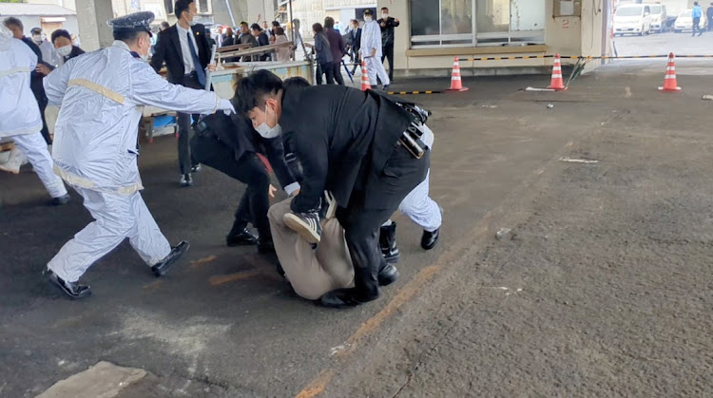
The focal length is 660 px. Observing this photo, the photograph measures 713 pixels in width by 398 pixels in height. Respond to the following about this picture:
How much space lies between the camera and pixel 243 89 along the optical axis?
140 inches

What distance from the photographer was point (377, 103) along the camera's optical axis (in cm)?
362

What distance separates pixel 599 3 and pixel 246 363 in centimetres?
1796

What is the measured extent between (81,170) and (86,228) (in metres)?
0.42

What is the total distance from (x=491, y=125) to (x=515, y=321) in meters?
6.82

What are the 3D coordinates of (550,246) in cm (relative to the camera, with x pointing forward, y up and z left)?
(487, -35, -144)

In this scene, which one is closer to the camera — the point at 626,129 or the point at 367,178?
the point at 367,178

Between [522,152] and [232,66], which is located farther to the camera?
[232,66]

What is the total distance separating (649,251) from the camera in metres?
4.66

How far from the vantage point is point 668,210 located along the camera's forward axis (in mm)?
5562

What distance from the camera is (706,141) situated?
8211mm

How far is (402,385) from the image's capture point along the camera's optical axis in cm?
312

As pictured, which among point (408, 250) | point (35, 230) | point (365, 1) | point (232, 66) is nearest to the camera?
point (408, 250)

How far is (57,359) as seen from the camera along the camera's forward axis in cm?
355

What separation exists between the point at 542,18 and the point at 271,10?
11023 mm

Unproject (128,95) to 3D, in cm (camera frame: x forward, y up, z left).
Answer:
(414, 65, 143)

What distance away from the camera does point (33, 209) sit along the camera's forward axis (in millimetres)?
6621

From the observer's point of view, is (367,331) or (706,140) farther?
(706,140)

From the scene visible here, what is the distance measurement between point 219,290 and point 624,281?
263cm

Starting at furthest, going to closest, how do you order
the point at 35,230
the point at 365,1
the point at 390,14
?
the point at 365,1
the point at 390,14
the point at 35,230

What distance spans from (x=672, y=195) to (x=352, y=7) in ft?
128

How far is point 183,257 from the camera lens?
5.07 meters

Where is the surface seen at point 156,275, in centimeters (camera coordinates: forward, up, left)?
(471, -55, 143)
